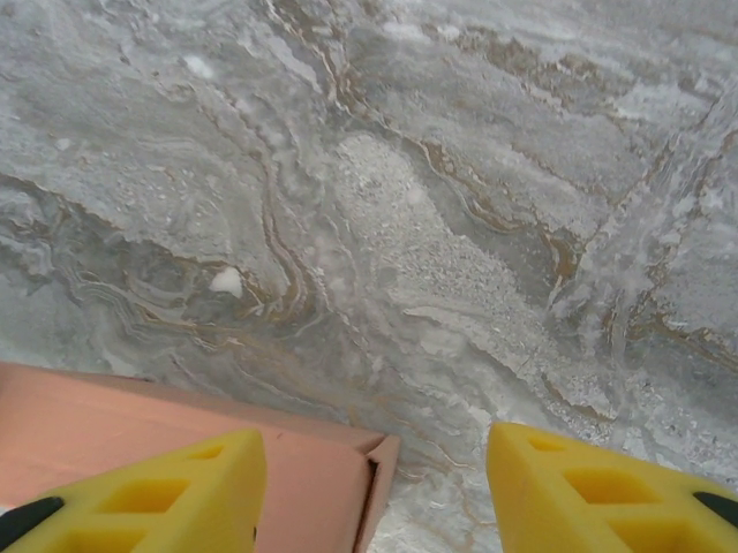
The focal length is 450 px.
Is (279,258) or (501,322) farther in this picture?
(279,258)

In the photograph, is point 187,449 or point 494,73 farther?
point 494,73

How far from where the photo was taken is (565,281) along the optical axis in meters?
0.252

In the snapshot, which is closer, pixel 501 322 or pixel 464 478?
pixel 464 478

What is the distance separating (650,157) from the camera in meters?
0.271

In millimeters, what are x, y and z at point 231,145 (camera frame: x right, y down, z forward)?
(-96, -91, 310)

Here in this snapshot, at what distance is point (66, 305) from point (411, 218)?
22.5 centimetres

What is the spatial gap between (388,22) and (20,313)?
0.322 metres

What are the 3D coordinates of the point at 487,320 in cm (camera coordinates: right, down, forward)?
(6.5, 2.4, 25.0)

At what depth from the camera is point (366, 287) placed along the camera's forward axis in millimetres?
265

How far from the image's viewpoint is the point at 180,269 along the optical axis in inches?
11.14

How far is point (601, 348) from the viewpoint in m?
0.238

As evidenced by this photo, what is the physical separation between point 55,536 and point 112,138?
33.4cm

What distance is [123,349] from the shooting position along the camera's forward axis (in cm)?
26.9

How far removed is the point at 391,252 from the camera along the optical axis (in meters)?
0.270

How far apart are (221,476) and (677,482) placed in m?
0.070

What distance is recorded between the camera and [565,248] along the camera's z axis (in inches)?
10.17

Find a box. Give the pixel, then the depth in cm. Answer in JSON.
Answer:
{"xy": [138, 421], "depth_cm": 14.6}
